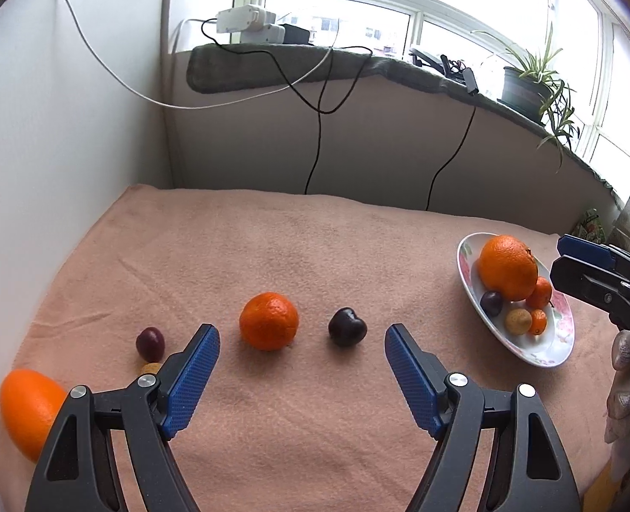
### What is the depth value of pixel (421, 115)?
368 millimeters

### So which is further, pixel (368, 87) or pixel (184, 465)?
Pixel (368, 87)

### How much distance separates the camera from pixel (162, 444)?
44 millimeters

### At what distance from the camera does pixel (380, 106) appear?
359 millimeters

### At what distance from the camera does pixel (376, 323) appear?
198 millimeters

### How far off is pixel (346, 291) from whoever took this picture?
218 millimeters

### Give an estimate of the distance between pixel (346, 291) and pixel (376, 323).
38 millimeters

